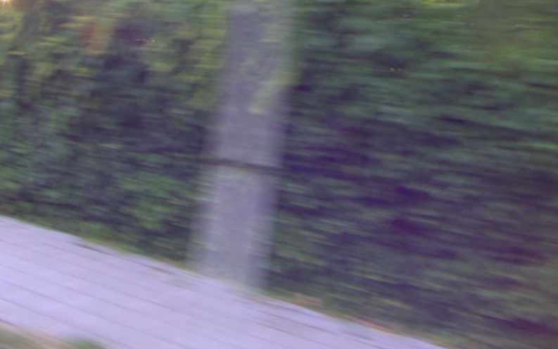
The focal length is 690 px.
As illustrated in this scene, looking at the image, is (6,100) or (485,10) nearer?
(485,10)

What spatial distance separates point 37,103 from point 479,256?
15.0 ft

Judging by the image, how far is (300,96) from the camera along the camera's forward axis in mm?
5729

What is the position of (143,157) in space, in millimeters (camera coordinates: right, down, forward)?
(-1345, -154, 6762)

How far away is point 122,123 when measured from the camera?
6753mm

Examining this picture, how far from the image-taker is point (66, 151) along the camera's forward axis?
6.92 metres

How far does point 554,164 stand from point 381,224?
4.45 ft

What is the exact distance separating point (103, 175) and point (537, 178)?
3.90 m

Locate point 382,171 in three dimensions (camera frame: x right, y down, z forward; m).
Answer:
(0.80, -0.03, 5.72)

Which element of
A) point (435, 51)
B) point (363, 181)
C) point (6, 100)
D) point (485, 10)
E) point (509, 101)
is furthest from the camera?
point (6, 100)

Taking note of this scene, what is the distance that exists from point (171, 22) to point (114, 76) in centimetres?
94

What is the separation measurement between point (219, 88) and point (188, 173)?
911 millimetres

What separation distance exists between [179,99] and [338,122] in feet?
4.93

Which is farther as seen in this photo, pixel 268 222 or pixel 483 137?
pixel 268 222

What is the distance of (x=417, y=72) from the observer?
538 centimetres

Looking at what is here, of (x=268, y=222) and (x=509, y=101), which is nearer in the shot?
(x=509, y=101)

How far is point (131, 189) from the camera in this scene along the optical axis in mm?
6651

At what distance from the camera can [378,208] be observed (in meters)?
6.11

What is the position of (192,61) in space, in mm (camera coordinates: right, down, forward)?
(-773, -956, 6066)

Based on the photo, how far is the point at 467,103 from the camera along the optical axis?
17.8 ft

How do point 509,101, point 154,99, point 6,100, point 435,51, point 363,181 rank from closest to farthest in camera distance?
point 509,101
point 435,51
point 363,181
point 154,99
point 6,100

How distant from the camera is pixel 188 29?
612 cm

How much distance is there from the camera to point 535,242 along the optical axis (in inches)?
213
